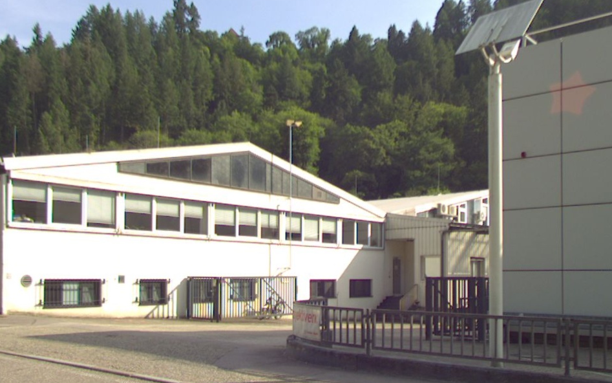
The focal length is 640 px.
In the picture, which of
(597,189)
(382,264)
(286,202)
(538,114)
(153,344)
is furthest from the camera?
(382,264)

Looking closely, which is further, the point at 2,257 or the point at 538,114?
the point at 2,257

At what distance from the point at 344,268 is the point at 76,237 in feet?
46.3

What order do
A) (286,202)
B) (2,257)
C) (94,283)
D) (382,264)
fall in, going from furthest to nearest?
(382,264), (286,202), (94,283), (2,257)

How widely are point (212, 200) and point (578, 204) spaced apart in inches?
541

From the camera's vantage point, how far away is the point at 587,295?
1441 centimetres

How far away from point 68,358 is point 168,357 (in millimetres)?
1557

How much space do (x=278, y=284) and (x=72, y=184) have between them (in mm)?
10127

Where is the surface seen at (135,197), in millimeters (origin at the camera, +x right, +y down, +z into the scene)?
(-5870, 218, 22116)

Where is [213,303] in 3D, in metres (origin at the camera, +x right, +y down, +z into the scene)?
(-3.53, 4.16, 24.25)

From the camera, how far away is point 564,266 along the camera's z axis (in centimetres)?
1473

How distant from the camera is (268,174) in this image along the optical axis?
94.8ft

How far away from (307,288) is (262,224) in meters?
3.90

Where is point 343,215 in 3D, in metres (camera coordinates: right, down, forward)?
(1.77, 1.11, 30.75)

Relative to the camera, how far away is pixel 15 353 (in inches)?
415

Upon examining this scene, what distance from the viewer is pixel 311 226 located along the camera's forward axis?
96.0ft

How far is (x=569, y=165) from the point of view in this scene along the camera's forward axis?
1501cm

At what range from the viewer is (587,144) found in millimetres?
14818

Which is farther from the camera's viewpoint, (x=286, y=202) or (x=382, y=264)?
(x=382, y=264)

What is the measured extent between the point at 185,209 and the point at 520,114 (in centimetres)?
1267

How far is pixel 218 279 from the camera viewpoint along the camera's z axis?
22331 mm

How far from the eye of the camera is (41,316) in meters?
19.1

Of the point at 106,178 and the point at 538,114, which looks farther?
the point at 106,178
